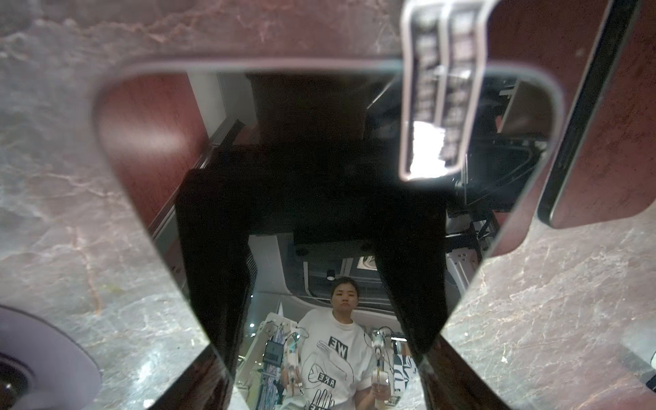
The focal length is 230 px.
### From the camera, how far is the surface at (322, 39)?
78 mm.

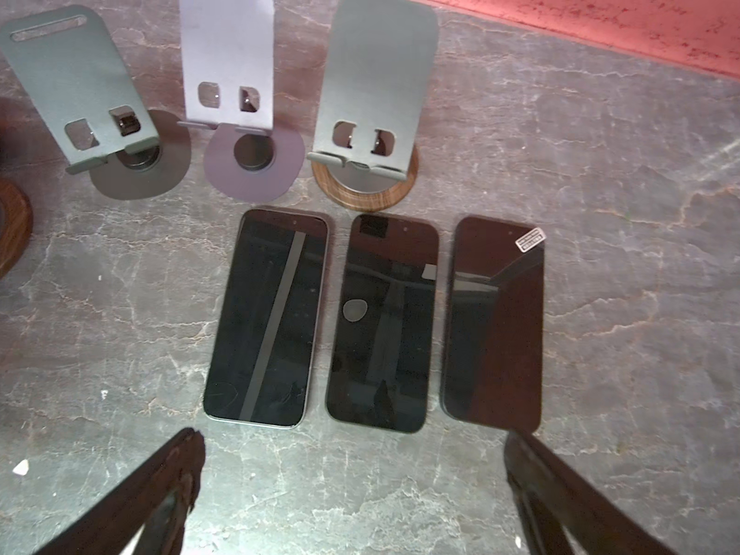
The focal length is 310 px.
### From the camera, how far is the surface at (322, 29)?
310 mm.

